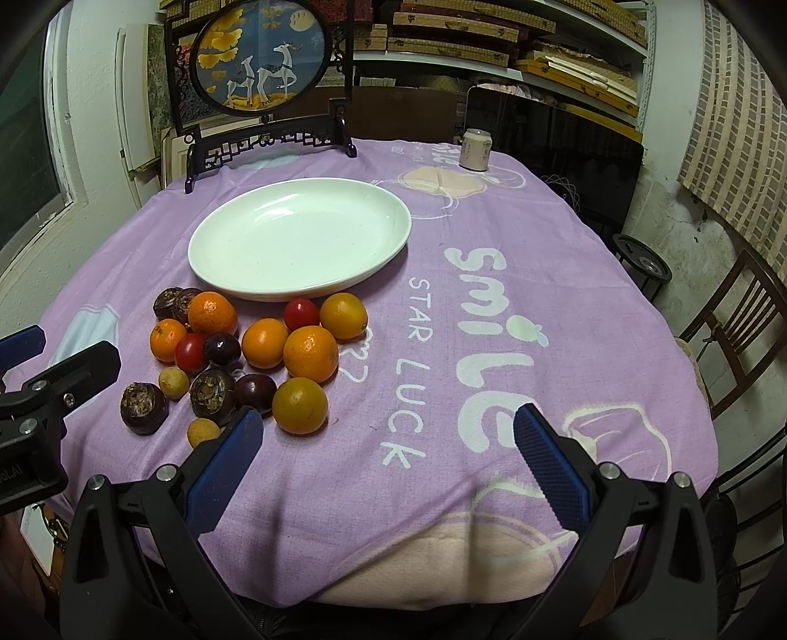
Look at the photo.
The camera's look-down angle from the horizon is 44°.
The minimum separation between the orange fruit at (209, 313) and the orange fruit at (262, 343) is 1.9 centimetres.
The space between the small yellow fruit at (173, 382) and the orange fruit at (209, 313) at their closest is 3.4 centimetres.
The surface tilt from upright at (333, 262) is 87°.
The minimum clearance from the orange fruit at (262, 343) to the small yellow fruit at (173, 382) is 5.0 centimetres.
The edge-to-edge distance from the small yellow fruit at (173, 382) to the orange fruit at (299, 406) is 8.2 centimetres.
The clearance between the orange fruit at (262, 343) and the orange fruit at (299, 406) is 3.5 centimetres.
